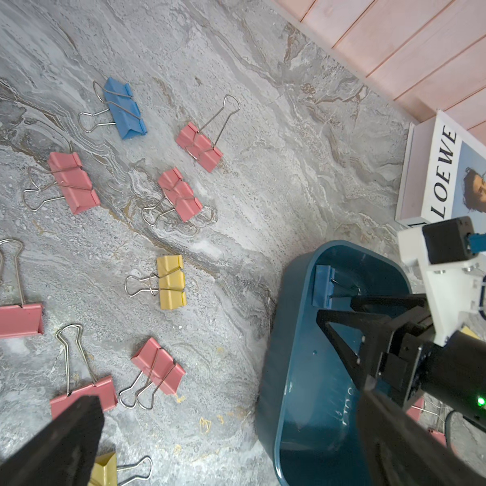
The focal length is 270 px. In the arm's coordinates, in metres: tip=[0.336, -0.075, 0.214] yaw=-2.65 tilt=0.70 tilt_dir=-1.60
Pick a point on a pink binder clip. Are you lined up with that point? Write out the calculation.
Pink binder clip: pixel (8, 321)
Where the gripper would land if lowered vertically: (154, 324)
Error right in the picture ≈ -0.119 m
Error up in the picture ≈ 0.011 m
Picture right, in the arm's axes = (cos(yaw), sin(yaw)) = (cos(-2.65), sin(-2.65)) = (-0.882, -0.472)
Picture up, in the arm's axes = (-sin(yaw), cos(yaw)) = (0.472, -0.882)
Move = error right × picture right + error up × picture up = -0.119 × (-0.882, -0.472) + 0.011 × (0.472, -0.882) = (0.110, 0.046) m
Goal = tip + move = (0.336, -0.075) + (0.110, 0.046) = (0.446, -0.029) m
Length of the move = √(0.110² + 0.046²) = 0.119 m
Lined up (within 0.02 m)? 0.119 ≥ 0.02, so no
